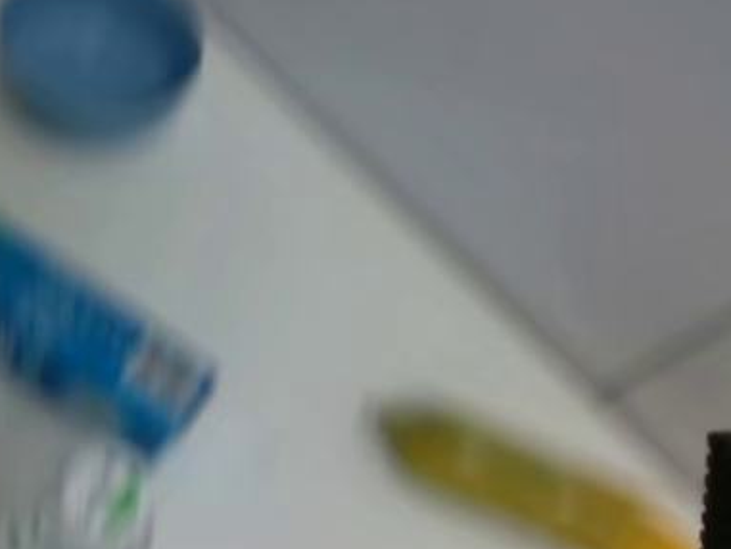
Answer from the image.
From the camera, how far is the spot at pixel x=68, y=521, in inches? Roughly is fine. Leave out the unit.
16

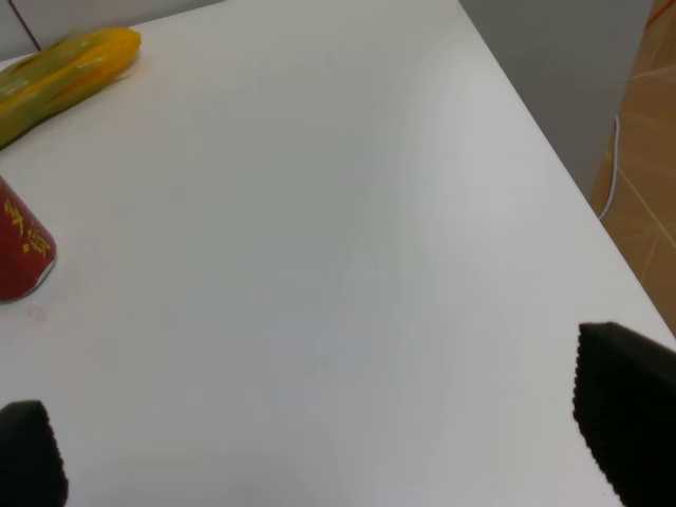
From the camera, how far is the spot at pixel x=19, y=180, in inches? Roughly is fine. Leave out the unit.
19

